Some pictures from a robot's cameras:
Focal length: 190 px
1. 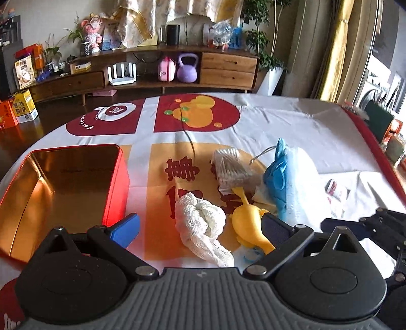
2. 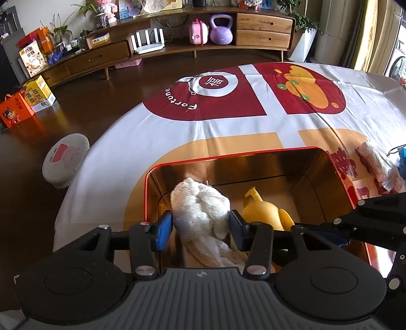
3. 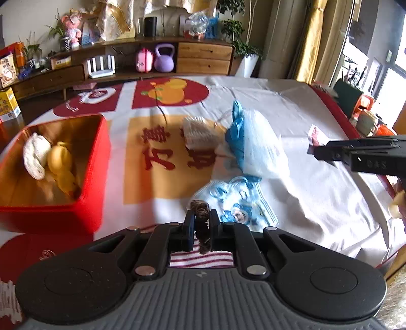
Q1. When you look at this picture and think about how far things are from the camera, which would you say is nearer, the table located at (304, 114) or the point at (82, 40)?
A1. The table located at (304, 114).

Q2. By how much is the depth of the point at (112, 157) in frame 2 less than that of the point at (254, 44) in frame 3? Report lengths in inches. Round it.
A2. 54 inches.

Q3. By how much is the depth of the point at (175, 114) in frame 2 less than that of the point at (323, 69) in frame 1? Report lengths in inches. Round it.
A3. 41 inches.

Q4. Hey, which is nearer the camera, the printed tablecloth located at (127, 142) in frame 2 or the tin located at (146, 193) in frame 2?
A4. The tin.

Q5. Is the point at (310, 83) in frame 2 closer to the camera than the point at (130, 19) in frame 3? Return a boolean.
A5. True

